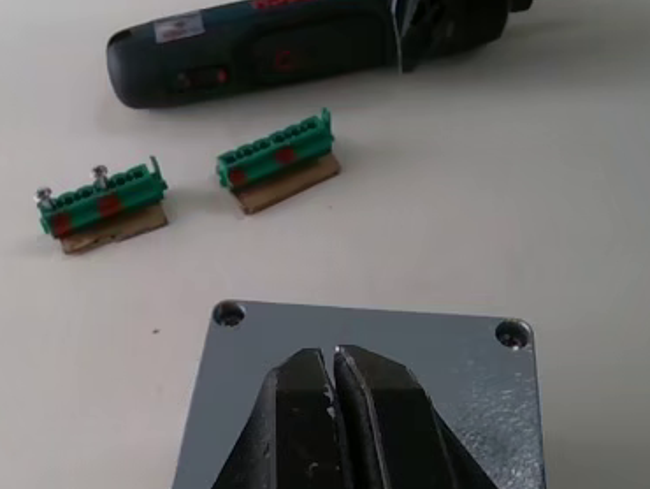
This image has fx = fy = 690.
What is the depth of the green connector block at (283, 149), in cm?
26.8
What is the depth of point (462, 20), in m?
0.278
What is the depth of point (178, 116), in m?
0.304
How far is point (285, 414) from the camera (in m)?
0.072
